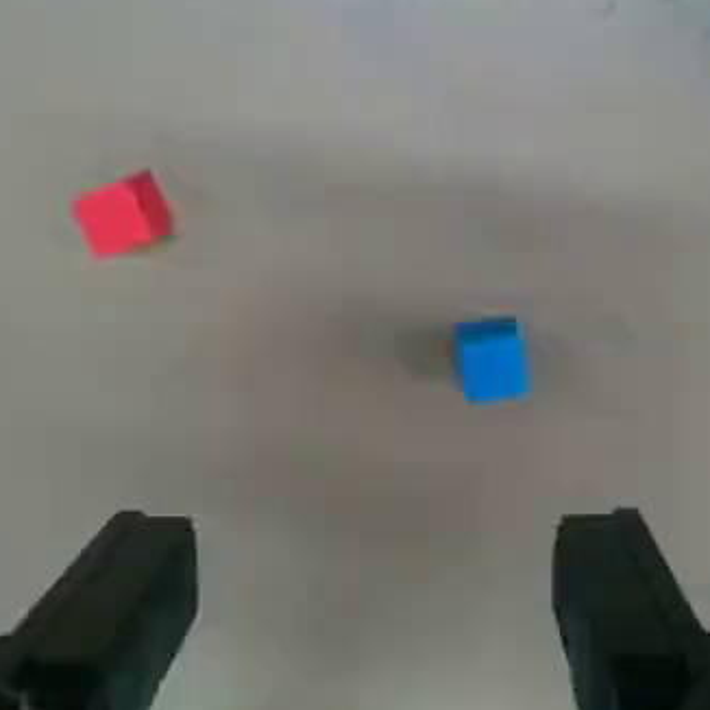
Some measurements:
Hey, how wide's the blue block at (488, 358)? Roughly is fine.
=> 42 mm
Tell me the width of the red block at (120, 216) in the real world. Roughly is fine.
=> 48 mm
